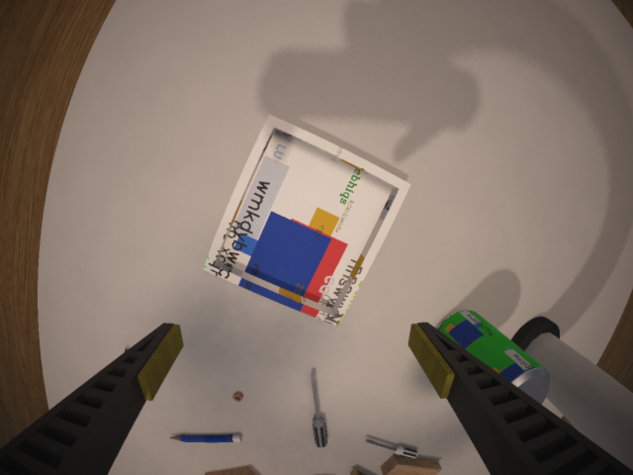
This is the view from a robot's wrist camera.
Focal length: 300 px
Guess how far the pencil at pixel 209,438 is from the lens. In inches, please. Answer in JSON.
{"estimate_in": 11.3}
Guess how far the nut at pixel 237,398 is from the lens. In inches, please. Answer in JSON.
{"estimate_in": 11.1}
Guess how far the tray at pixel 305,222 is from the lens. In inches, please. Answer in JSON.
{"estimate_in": 9.8}
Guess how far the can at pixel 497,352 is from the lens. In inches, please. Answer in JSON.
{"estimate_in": 7.9}
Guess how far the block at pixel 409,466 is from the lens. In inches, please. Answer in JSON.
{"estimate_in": 12.0}
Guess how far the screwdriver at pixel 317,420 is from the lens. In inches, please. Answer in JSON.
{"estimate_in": 11.2}
